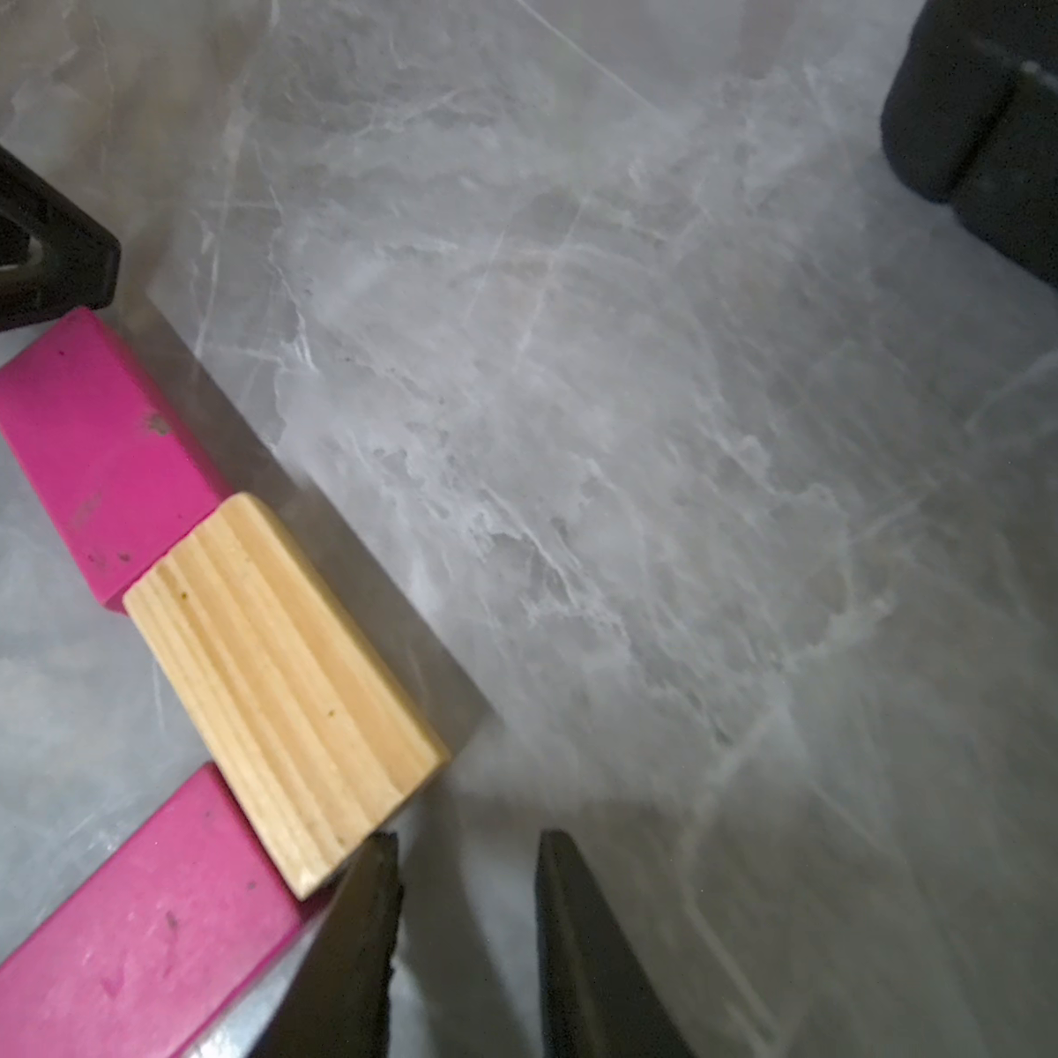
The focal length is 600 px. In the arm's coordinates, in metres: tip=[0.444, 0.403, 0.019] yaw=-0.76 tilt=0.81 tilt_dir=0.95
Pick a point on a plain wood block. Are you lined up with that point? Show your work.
Plain wood block: at (283, 688)
Where the gripper would land if lowered straight down: (472, 860)
Offset right in the picture ~ -0.030 m
Offset up in the picture ~ 0.025 m
Picture right, in the arm's axes = (cos(yaw), sin(yaw)) = (cos(-0.76), sin(-0.76)) = (0.725, -0.689)
Picture up, in the arm's axes = (-sin(yaw), cos(yaw)) = (0.689, 0.725)
Move = offset right * picture right + offset up * picture up = -0.030 * (0.725, -0.689) + 0.025 * (0.689, 0.725) = (-0.005, 0.039) m
Goal = tip + move = (0.444, 0.403) + (-0.005, 0.039) = (0.439, 0.442) m
Length of the move = sqrt((-0.005)**2 + 0.039**2) = 0.039 m
Lined up (within 0.02 m)? 0.039 >= 0.02, so no
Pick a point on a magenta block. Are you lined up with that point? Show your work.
Magenta block: at (136, 924)
Where the gripper would land if lowered straight down: (472, 860)
Offset right in the picture ~ -0.052 m
Offset up in the picture ~ -0.008 m
Picture right, in the arm's axes = (cos(yaw), sin(yaw)) = (cos(-0.76), sin(-0.76)) = (0.725, -0.689)
Picture up, in the arm's axes = (-sin(yaw), cos(yaw)) = (0.689, 0.725)
Move = offset right * picture right + offset up * picture up = -0.052 * (0.725, -0.689) + (-0.008) * (0.689, 0.725) = (-0.043, 0.030) m
Goal = tip + move = (0.444, 0.403) + (-0.043, 0.030) = (0.401, 0.433) m
Length of the move = sqrt((-0.043)**2 + 0.030**2) = 0.052 m
Lined up (within 0.02 m)? 0.052 >= 0.02, so no
